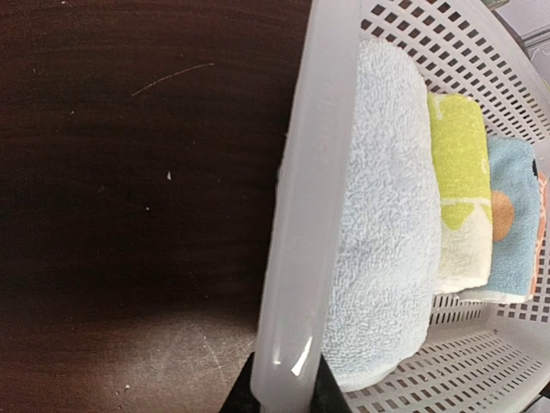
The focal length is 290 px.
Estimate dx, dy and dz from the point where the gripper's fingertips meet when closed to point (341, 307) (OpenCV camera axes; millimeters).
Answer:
(24, -14, 23)

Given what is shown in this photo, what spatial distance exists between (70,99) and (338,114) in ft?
0.509

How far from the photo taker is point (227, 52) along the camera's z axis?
0.166 metres

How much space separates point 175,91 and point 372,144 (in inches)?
4.56

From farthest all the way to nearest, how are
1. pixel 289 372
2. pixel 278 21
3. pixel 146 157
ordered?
pixel 278 21 > pixel 146 157 > pixel 289 372

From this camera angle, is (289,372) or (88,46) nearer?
(289,372)

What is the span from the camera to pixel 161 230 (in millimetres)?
148

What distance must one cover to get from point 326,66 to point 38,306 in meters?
0.179

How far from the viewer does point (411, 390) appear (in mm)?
147

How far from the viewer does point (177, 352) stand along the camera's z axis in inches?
5.78

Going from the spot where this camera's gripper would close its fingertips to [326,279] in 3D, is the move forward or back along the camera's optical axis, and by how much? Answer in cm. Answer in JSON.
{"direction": "back", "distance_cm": 3.0}

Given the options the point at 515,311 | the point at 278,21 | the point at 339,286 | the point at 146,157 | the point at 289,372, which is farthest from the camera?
the point at 515,311

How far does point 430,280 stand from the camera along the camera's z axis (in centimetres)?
13.6

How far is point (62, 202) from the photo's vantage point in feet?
0.414

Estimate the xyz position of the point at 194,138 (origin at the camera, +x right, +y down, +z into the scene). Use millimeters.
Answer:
(-50, -44, 157)

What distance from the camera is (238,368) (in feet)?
0.526

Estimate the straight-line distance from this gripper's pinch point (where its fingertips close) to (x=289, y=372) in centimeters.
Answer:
3.7

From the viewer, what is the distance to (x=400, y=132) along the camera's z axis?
4.90 inches

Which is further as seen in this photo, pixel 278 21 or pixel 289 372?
pixel 278 21

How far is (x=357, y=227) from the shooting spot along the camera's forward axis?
0.120 meters

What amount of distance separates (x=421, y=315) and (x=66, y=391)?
0.209m

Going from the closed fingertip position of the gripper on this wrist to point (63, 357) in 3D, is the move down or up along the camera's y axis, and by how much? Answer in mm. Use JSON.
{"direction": "down", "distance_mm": 29}

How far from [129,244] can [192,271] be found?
38 mm

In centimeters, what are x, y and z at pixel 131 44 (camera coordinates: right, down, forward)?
(-9.4, -10.6, 14.2)

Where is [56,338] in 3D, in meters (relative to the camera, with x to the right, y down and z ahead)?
(-0.128, 0.070, 0.119)

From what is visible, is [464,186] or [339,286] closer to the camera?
[339,286]

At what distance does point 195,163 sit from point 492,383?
262 millimetres
